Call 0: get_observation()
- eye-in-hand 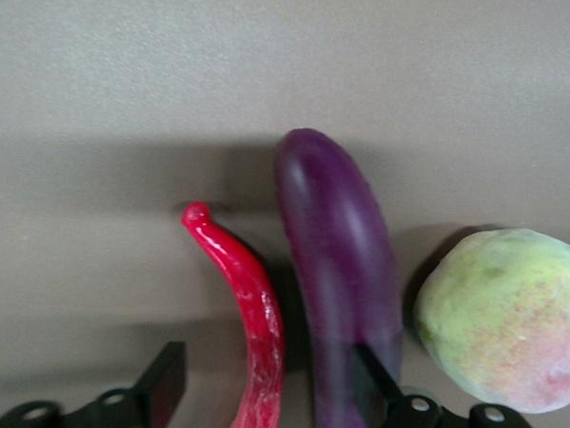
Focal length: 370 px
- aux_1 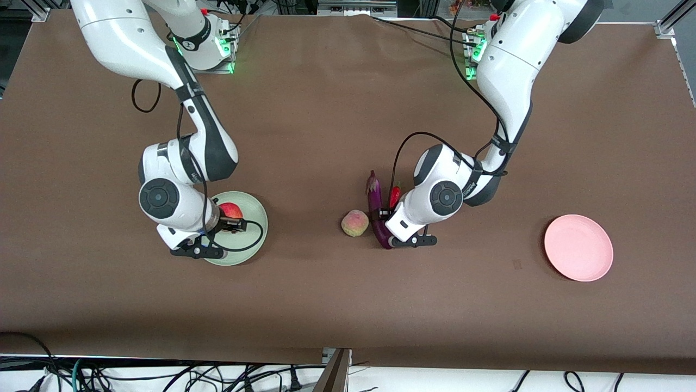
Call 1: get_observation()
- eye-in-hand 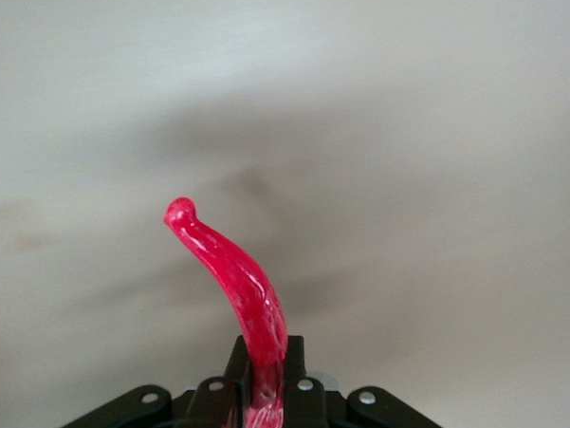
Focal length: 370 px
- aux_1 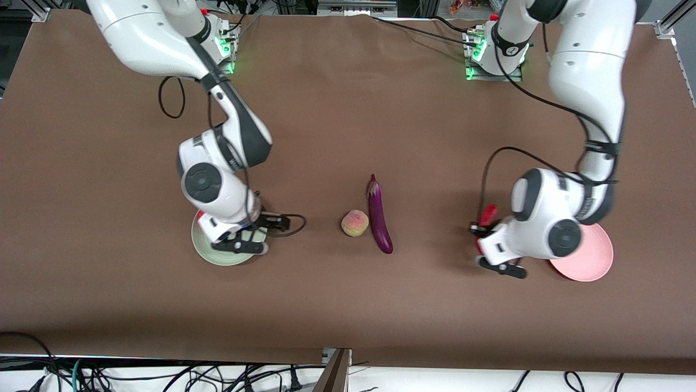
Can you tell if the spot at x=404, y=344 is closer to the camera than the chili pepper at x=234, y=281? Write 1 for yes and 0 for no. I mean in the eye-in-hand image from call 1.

0

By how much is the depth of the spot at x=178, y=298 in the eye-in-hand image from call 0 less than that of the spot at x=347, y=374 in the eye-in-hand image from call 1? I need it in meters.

0.085

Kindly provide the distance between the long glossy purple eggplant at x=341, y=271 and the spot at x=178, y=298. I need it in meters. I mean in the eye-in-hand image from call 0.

0.076

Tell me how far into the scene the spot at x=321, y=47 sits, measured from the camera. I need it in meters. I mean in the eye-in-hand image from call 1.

0.188

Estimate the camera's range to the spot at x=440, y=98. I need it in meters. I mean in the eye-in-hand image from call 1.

0.204

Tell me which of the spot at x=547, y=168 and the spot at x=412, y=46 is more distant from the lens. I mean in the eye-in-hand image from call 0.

spot at x=547, y=168

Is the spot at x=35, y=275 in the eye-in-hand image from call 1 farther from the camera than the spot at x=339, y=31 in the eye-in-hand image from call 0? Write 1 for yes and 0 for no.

1

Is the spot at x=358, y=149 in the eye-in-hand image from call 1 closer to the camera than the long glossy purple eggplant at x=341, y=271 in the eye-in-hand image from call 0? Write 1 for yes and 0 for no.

0

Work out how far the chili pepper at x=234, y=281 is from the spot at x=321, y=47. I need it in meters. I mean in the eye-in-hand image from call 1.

0.128

